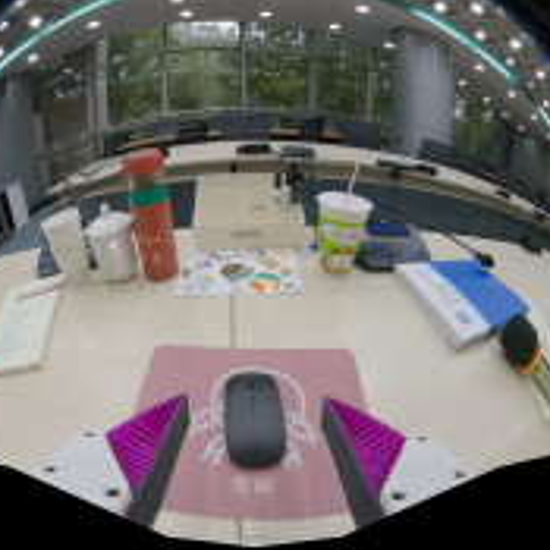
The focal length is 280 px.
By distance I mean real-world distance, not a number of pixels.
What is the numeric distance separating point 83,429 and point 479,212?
12.476ft

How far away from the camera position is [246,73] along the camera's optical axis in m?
3.94

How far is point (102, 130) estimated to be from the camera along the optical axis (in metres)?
3.64

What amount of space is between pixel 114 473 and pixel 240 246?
1.639 feet

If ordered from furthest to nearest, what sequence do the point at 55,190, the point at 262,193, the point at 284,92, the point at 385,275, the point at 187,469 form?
1. the point at 284,92
2. the point at 55,190
3. the point at 262,193
4. the point at 385,275
5. the point at 187,469

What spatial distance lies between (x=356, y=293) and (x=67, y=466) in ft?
1.47

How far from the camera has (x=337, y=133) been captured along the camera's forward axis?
319.6 centimetres

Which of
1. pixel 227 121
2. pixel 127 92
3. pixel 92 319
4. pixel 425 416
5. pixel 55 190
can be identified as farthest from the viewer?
pixel 127 92

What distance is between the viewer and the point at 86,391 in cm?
25.8

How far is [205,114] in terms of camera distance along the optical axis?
4235 millimetres

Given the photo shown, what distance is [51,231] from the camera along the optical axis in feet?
1.14

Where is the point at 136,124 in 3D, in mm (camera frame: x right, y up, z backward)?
(-2384, 2775, -3906)

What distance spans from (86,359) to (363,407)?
14.27 inches

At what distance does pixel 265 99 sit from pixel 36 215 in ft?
14.71

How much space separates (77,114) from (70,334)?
5.28m

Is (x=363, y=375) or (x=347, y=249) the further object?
(x=347, y=249)

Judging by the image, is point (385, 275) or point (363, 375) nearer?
point (363, 375)

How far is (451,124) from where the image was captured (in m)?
2.95

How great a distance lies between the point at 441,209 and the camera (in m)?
2.94

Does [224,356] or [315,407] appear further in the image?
[224,356]

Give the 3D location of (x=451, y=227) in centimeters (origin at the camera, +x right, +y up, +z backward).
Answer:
(218.3, 62.5, -285.1)

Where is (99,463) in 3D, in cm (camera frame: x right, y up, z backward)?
(-6.2, -6.6, -6.4)

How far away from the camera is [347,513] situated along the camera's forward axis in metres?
0.17
